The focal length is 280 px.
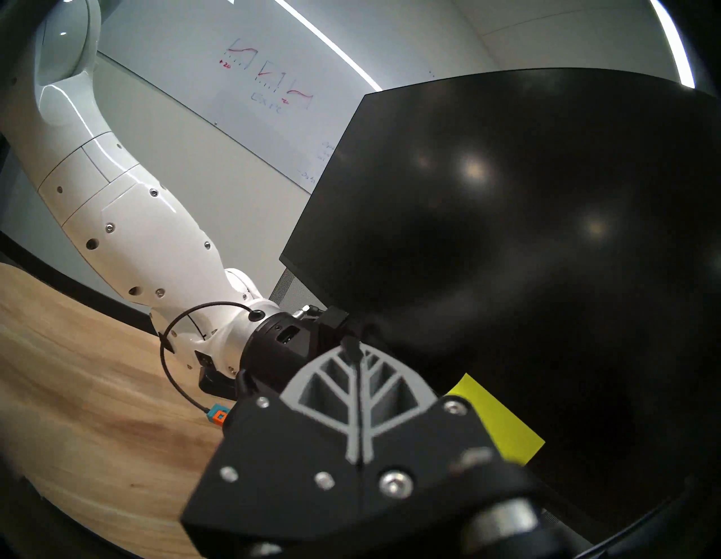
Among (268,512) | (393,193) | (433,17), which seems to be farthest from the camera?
(433,17)

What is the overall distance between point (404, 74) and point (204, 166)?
4.660 ft

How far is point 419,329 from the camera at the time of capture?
0.269 m

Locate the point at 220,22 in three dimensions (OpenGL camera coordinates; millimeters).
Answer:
(-719, 1323, -1171)

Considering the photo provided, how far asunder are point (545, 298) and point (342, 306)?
0.227 metres

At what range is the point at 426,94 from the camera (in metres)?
0.361

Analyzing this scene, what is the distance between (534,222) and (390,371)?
0.203 m

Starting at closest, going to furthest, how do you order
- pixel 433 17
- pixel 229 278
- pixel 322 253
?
1. pixel 229 278
2. pixel 322 253
3. pixel 433 17

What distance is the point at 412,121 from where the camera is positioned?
363 mm

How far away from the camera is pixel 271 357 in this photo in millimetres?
211

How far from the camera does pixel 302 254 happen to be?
458 mm

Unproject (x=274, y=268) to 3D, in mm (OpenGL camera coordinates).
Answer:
(-522, 35, -1715)

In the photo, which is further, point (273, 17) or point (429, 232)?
point (273, 17)

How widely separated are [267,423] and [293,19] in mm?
1971

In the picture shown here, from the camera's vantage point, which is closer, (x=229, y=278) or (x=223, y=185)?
(x=229, y=278)

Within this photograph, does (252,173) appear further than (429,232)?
Yes

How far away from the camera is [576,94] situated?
21.1cm

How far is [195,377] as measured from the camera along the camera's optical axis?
1.278 feet

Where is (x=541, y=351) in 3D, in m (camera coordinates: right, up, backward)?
(0.139, -0.059, -0.191)

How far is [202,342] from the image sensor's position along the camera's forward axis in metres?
0.230

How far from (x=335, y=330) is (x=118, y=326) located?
0.407 metres

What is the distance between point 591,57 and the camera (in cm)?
138.3

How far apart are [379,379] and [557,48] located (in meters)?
2.616
